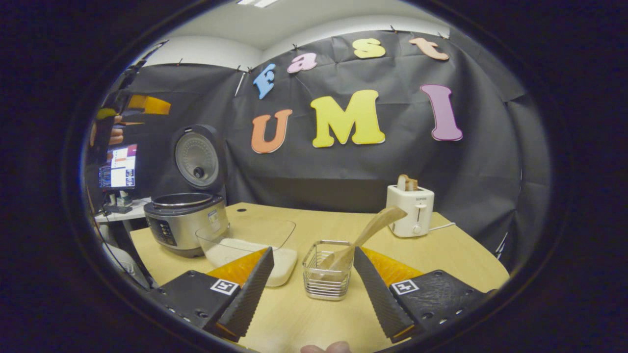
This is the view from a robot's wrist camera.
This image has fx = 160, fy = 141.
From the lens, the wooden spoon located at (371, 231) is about 20 cm away.
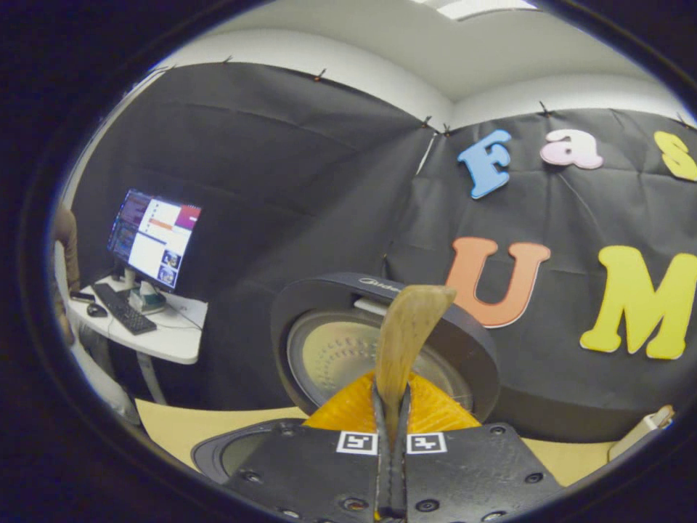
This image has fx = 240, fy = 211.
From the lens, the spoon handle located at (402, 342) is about 10 cm away.
